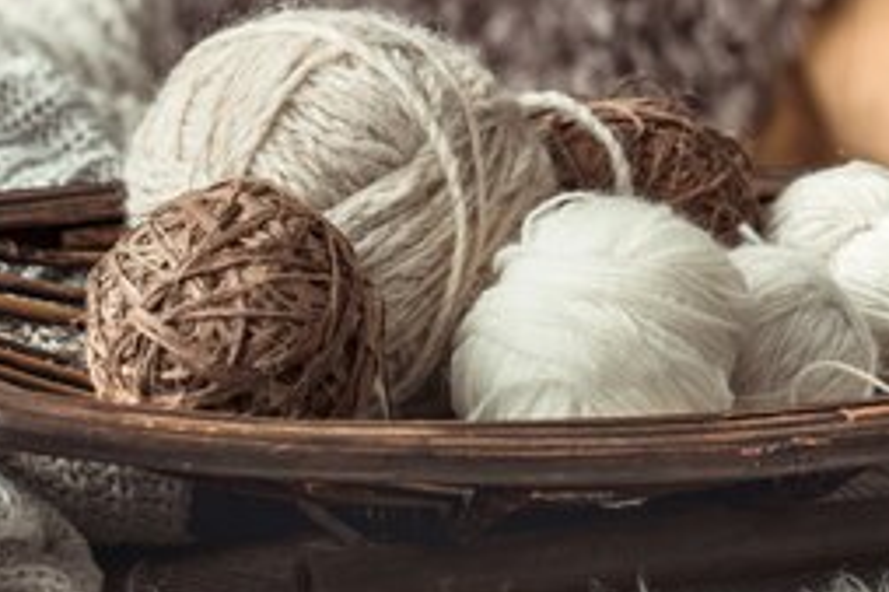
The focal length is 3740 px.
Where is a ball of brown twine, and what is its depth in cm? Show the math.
Position in the image: (232, 310)
Opposite edges: (89, 296), (379, 324)
Size in pixels = √((379 − 89)² + (324 − 296)²) = 291 px
Actual size ≈ 7.0 cm
Depth = focal length × actual size ÷ size in pixels = 3740 × 7.0 ÷ 291 = 90.0 cm
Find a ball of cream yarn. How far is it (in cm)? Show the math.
Position in the image: (358, 155)
Opposite edges: (183, 61), (505, 236)
Size in pixels = √((505 − 183)² + (236 − 61)²) = 366 px
Actual size ≈ 9.5 cm
Depth = focal length × actual size ÷ size in pixels = 3740 × 9.5 ÷ 366 = 97.1 cm
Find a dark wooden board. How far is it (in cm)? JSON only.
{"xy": [558, 565], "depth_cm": 91.9}
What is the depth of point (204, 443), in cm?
83.9
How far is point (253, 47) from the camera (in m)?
0.979
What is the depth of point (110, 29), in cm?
129.7
